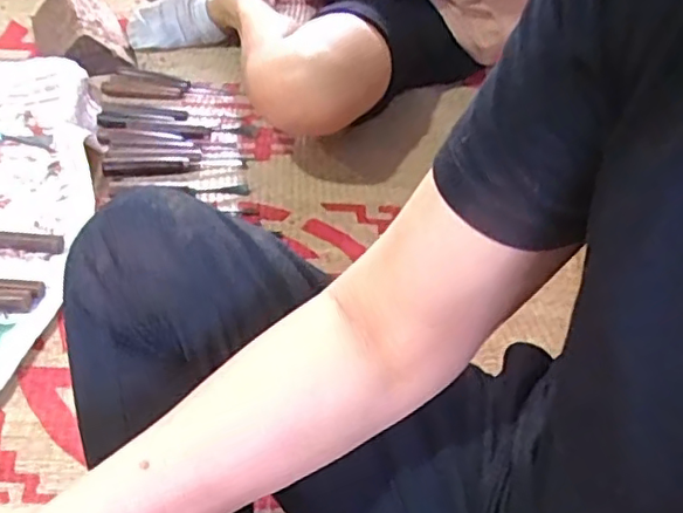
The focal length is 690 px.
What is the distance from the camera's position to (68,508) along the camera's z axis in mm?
306

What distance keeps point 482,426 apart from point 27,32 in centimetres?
95.0

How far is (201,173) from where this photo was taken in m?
0.834

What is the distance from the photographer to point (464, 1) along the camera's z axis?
926mm

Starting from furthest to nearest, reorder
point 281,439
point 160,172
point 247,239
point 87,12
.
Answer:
point 87,12 → point 160,172 → point 247,239 → point 281,439

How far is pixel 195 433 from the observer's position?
13.31 inches

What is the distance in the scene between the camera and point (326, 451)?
367mm

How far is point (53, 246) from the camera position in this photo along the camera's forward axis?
0.703 m

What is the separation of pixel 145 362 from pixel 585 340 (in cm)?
24.7

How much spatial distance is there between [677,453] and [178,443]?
0.696ft

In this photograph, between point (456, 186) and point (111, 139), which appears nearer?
point (456, 186)

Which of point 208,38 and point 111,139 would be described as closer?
point 111,139

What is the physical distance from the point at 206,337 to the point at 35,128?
59.3 centimetres

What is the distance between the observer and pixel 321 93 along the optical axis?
73.1 cm

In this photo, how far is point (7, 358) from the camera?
594mm

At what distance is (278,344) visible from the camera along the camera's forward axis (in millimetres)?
370

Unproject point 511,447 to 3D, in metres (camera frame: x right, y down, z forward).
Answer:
(0.100, 0.114, 0.426)

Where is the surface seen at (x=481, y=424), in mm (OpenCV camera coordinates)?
(86, 105, 445)

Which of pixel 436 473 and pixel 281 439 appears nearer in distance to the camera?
pixel 281 439

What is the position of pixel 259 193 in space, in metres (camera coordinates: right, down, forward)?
(-0.100, -0.075, 0.820)

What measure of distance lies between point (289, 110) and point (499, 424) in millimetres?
406

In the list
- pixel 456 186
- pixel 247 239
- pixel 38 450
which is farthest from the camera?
pixel 38 450

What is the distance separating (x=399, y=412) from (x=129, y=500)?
0.492 feet
